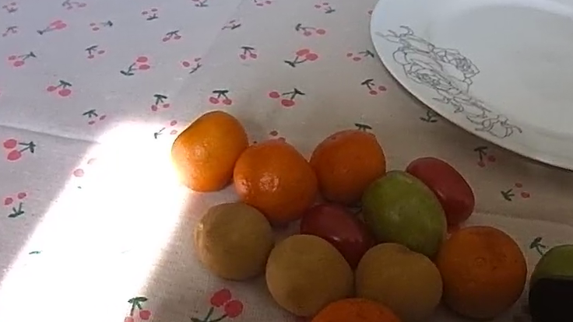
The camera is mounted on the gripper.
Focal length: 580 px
I need to know whether the round orange fruit located at x=273, y=179 is narrow enough for fingers that open to 60 millimetres. Is it?
1. Yes
2. No
1.
Getting the white plate located at x=529, y=60 to the round orange fruit located at x=273, y=179 means moving it which way on screen, right or left?
1. right
2. left
2.
The round orange fruit located at x=273, y=179 stays where it is. Does the smooth red oval fruit located at x=451, y=190 need to be moved left or right to reach it?
1. right
2. left
2.
The white plate located at x=529, y=60 is the target. Does the round orange fruit located at x=273, y=179 need to go farther from the camera or closer to it to reach it? Select one.
1. farther
2. closer
1.
In the photo, compared with the white plate located at x=529, y=60, is the smooth red oval fruit located at x=451, y=190 down or up?
1. down
2. up
1.
In the image, to move the round orange fruit located at x=273, y=179 to the white plate located at x=529, y=60, is the direction down or up?
1. up
2. down
1.
